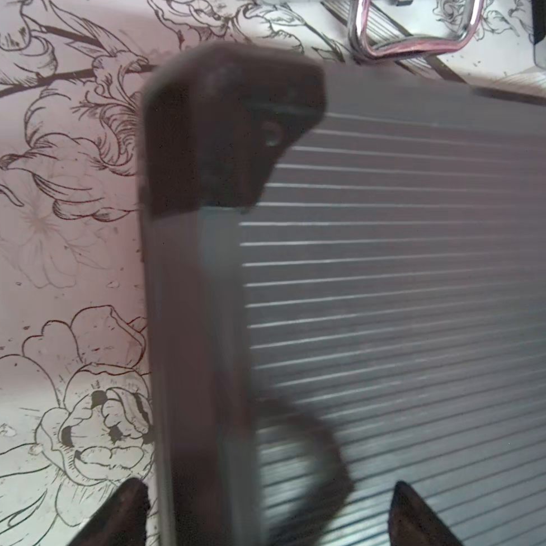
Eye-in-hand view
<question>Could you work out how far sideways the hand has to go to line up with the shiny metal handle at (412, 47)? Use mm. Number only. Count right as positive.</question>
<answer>91</answer>
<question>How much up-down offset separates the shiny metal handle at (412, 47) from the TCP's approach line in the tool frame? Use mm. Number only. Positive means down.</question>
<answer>-109</answer>
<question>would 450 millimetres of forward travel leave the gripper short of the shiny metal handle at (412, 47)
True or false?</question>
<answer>False.</answer>
